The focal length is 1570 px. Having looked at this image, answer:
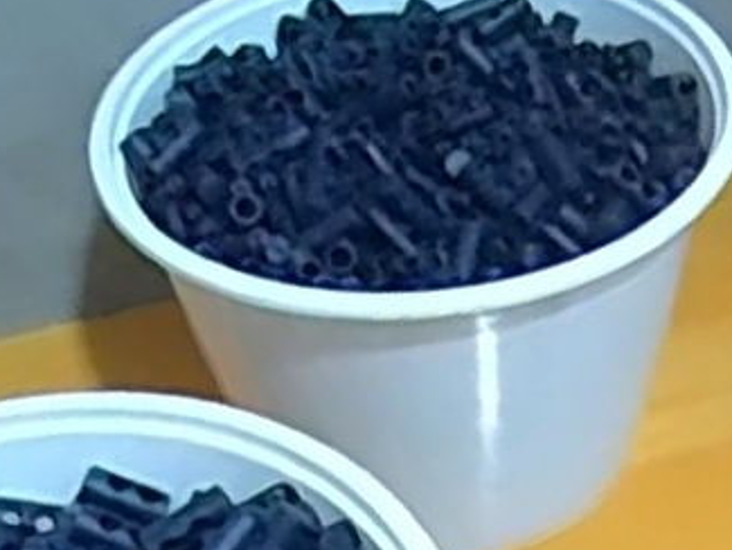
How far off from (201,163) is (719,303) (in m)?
0.20

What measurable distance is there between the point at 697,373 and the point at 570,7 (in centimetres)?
12.1

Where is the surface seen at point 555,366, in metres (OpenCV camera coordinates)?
(0.052, 0.025, 0.433)

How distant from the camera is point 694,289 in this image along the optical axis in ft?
1.71

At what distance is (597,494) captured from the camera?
0.46m

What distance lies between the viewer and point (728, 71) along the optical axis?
41.3cm

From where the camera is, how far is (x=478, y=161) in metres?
0.41

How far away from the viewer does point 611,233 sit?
0.39m

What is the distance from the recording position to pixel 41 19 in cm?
47.8

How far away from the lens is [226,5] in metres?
0.47

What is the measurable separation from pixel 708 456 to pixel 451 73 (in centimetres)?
13.7

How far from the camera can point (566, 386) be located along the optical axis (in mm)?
437

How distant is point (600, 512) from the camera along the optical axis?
1.472 feet

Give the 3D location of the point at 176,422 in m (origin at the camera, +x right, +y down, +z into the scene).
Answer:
(-0.039, 0.031, 0.334)

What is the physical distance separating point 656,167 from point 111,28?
0.579 feet

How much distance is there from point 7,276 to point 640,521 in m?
0.22

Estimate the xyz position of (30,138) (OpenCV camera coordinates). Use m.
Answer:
(-0.102, -0.041, 0.495)

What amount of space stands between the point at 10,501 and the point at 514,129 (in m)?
0.17
